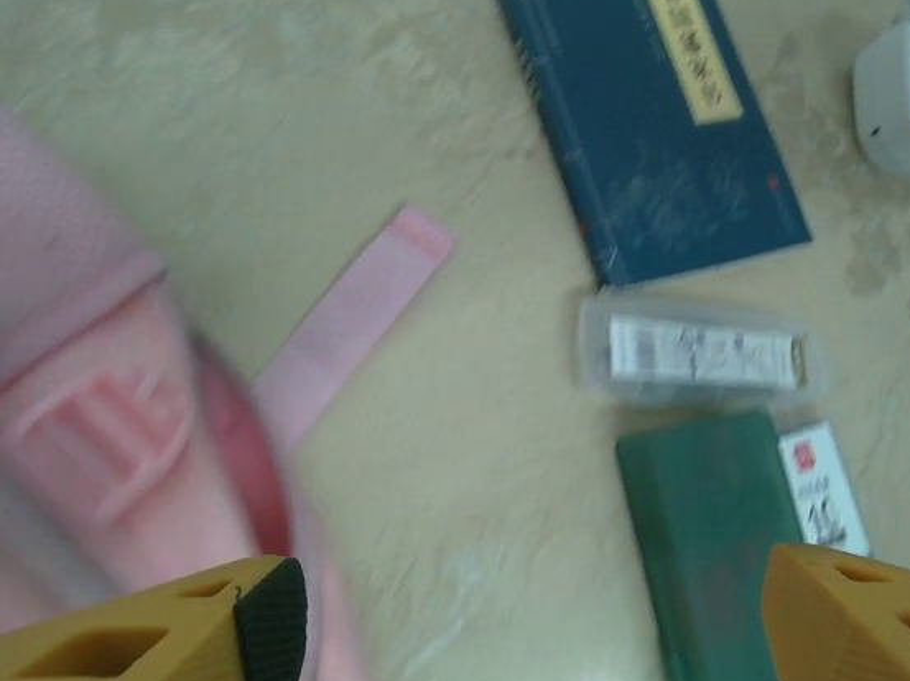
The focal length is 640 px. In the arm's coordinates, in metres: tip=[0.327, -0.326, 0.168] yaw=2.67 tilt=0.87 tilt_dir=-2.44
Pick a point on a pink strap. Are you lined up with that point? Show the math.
Pink strap: pixel (354, 323)
Where the gripper would land if lowered vertically: (342, 565)
Error right in the picture: about -0.004 m
Error up in the picture: about 0.088 m
Picture right, in the arm's axes = (cos(yaw), sin(yaw)) = (cos(2.67), sin(2.67)) = (-0.891, 0.454)
Picture up, in the arm's axes = (-sin(yaw), cos(yaw)) = (-0.454, -0.891)
Move = error right * picture right + error up * picture up = -0.004 * (-0.891, 0.454) + 0.088 * (-0.454, -0.891) = (-0.036, -0.080) m
Goal = tip + move = (0.327, -0.326) + (-0.036, -0.080) = (0.291, -0.406) m
Length of the move = sqrt((-0.036)^2 + (-0.080)^2) = 0.088 m
Lined up (within 0.02 m)? 0.088 >= 0.02, so no
